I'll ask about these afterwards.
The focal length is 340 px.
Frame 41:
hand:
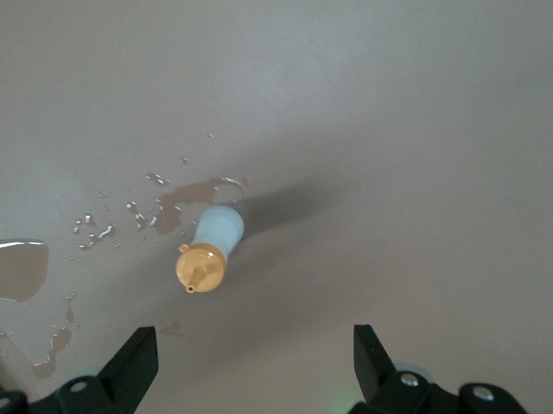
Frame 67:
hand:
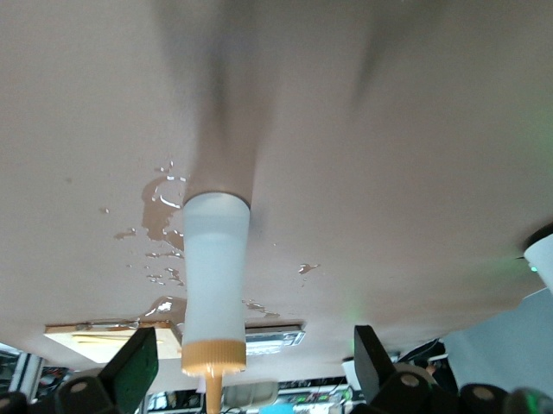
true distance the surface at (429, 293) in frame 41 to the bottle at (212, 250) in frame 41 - 39.2 centimetres
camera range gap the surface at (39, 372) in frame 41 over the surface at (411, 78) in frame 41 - 12.9 centimetres
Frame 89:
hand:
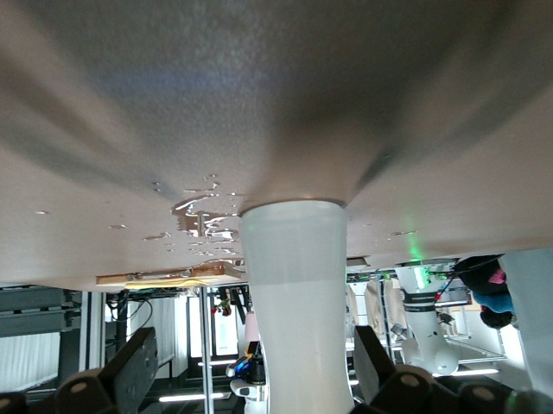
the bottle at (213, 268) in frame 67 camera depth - 29.7 centimetres
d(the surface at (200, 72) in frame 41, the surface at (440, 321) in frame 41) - 56.0 centimetres
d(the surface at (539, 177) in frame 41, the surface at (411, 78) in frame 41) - 25.6 centimetres
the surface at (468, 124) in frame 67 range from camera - 28.1 centimetres
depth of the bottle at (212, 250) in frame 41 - 37.3 centimetres
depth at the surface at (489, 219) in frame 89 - 34.1 centimetres
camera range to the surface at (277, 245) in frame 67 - 44.2 centimetres
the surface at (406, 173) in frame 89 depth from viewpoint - 16.0 centimetres
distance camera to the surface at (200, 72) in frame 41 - 46.5 centimetres
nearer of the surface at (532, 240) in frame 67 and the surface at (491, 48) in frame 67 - the surface at (491, 48) in frame 67
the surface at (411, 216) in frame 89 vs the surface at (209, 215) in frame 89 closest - the surface at (209, 215) in frame 89
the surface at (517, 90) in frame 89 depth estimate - 9.2 centimetres
